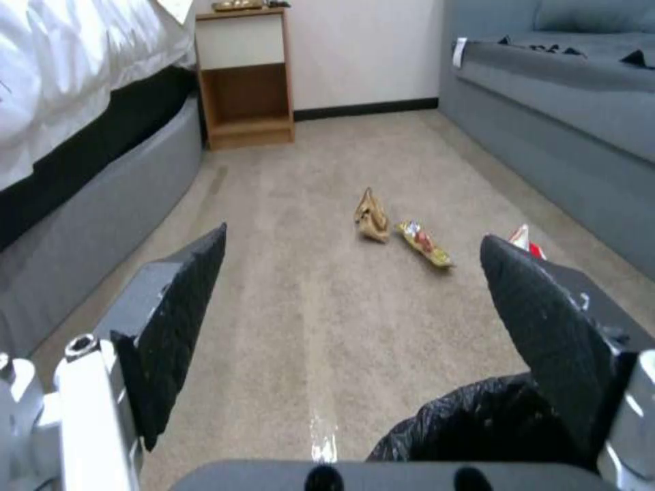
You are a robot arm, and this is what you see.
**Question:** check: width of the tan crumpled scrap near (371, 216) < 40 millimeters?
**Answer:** no

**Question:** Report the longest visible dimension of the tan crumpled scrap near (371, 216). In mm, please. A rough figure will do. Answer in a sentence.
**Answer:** It comes to about 132 millimeters.

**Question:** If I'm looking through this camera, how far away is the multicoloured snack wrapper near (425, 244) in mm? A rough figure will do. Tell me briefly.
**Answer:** Roughly 862 millimeters.

